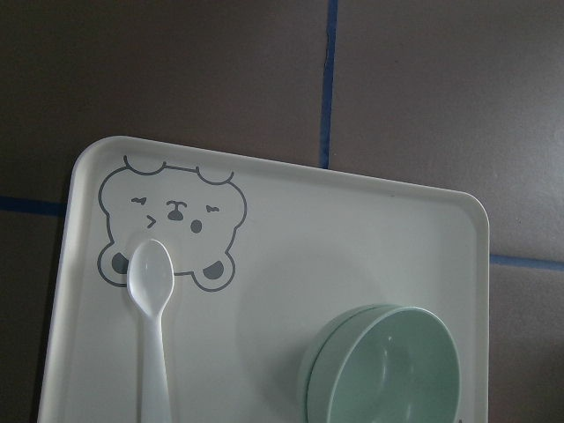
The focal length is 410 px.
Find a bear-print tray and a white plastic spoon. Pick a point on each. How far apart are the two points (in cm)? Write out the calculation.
Bear-print tray: at (353, 228), depth ≈ 37.2 cm
White plastic spoon: at (151, 317), depth ≈ 29.8 cm
Offset across the image ≈ 17.2 cm
Depth offset = 37.2 - 29.8 = 7.4 cm
Total distance = sqrt(offset across the image^2 + depth offset^2) = sqrt(17.2^2 + 7.4^2) = 18.7 cm
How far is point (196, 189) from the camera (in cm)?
32.7
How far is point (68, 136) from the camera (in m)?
0.301
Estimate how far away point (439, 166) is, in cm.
41.5
